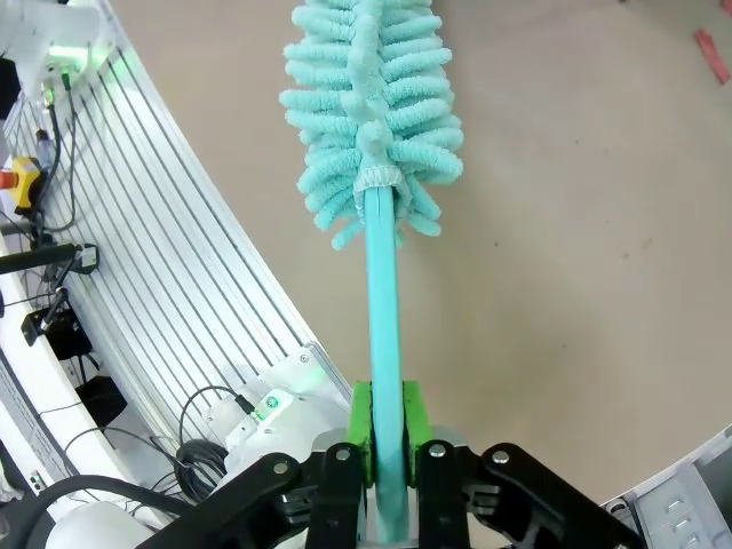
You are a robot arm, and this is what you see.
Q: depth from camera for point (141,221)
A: Its depth is about 571 millimeters.
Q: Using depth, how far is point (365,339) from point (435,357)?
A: My estimate is 63 millimeters.
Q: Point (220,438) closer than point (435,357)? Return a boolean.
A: False
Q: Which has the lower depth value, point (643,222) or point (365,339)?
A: Should be point (643,222).
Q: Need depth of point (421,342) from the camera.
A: It's 347 millimeters away.
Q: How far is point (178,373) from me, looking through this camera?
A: About 611 millimeters.
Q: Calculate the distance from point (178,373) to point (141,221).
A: I'd say 249 millimeters.
